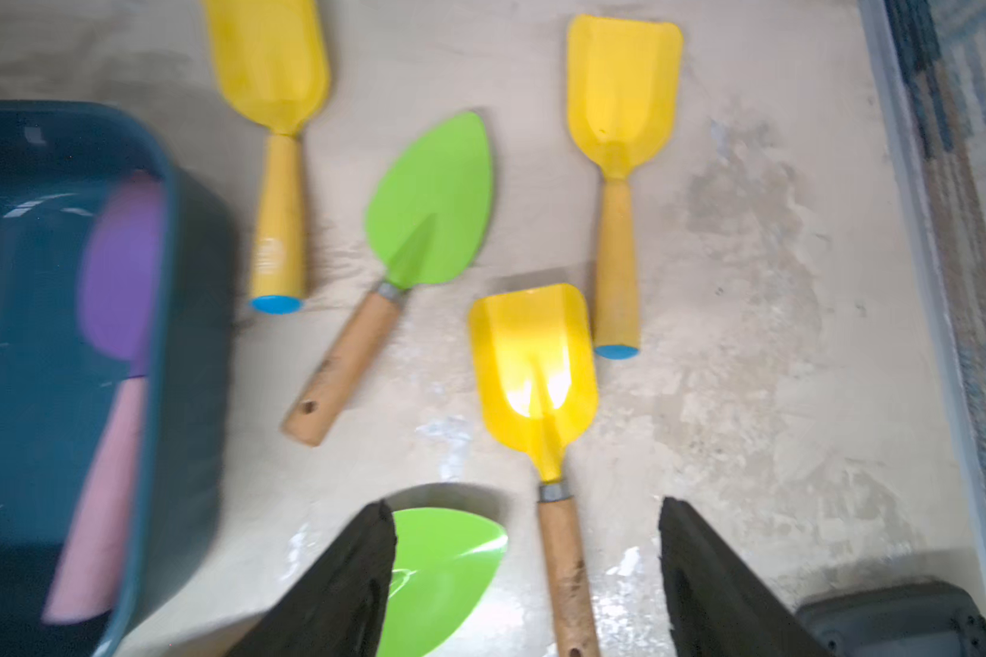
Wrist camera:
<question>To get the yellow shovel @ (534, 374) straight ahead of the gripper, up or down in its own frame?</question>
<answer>down</answer>
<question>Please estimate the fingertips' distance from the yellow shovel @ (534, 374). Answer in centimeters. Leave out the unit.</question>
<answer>14.1</answer>
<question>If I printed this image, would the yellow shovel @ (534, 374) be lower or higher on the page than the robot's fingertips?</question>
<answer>higher</answer>
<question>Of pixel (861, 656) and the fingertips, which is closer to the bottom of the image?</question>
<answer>pixel (861, 656)</answer>
